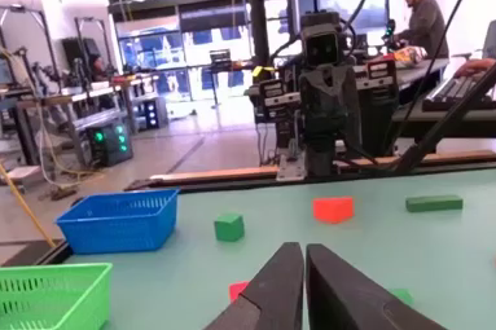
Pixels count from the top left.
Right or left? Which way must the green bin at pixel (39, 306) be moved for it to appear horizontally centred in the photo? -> right
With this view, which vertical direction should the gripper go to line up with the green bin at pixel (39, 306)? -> down
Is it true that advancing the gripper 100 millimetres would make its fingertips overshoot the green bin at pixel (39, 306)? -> no
